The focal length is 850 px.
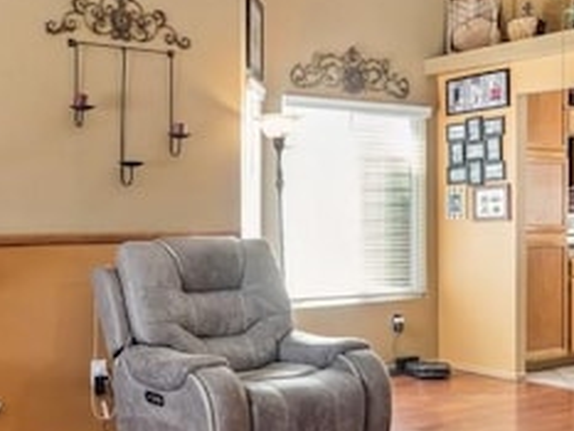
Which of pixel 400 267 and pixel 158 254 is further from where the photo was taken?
pixel 400 267

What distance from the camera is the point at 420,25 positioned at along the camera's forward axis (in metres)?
6.55

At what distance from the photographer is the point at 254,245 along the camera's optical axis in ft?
14.3

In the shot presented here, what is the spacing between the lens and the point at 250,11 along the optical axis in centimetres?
502

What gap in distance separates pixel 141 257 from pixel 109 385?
29.1 inches

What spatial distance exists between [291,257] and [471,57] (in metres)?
1.96

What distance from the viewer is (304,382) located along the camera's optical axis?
3597mm

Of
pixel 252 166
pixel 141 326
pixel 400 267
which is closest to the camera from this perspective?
pixel 141 326

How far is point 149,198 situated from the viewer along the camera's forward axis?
450cm

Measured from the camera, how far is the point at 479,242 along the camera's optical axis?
20.9ft

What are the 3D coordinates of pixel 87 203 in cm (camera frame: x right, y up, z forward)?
(-103, 6, 427)

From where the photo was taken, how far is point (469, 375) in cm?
632

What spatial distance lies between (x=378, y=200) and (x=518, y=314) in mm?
1257

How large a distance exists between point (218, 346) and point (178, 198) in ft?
3.29

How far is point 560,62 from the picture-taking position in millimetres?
5945

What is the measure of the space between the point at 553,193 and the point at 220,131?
3.03 m

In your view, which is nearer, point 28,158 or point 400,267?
point 28,158

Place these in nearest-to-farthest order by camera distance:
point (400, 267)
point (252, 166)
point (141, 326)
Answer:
point (141, 326)
point (252, 166)
point (400, 267)

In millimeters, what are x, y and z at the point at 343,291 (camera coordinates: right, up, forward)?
(386, -547, 6158)

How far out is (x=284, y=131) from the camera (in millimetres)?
5272

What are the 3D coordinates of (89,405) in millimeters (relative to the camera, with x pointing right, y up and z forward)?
(-1015, -975, 4269)

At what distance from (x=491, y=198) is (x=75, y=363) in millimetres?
3373

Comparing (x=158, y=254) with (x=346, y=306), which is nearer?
(x=158, y=254)
